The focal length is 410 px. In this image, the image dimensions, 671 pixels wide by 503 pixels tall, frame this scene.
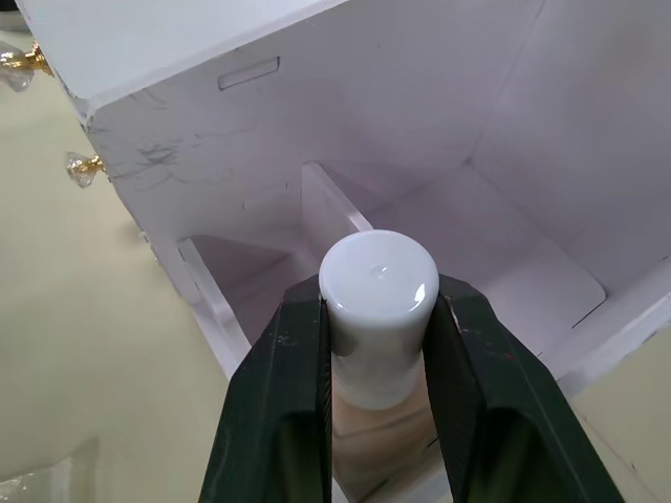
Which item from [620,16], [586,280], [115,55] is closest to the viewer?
[115,55]

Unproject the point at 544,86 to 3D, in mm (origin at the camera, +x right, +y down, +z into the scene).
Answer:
(91, -70, 178)

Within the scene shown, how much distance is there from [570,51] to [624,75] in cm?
2.3

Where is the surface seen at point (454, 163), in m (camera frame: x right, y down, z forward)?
(0.068, -0.048, 0.237)

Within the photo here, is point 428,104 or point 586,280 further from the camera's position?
point 586,280

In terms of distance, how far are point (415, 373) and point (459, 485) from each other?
0.095ft

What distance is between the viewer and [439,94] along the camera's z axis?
17.4cm

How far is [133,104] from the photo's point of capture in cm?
10.0

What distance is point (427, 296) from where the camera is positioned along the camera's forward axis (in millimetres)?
78

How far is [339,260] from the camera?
0.08m

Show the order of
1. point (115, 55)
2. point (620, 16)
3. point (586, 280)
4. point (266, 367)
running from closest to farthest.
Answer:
1. point (266, 367)
2. point (115, 55)
3. point (620, 16)
4. point (586, 280)

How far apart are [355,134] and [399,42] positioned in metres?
0.04

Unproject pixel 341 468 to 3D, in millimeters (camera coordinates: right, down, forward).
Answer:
(1, 55, 102)

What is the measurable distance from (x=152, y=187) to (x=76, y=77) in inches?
1.31

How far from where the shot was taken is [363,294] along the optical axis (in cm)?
7.9

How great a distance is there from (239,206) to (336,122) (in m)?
0.05

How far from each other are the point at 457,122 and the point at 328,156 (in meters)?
0.08

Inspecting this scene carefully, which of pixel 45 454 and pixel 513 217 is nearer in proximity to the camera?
pixel 45 454

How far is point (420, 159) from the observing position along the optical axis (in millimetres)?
209

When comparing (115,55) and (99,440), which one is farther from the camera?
(99,440)

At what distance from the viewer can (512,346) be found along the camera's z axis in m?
0.07

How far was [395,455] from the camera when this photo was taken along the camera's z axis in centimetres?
10.3

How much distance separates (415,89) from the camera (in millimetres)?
162
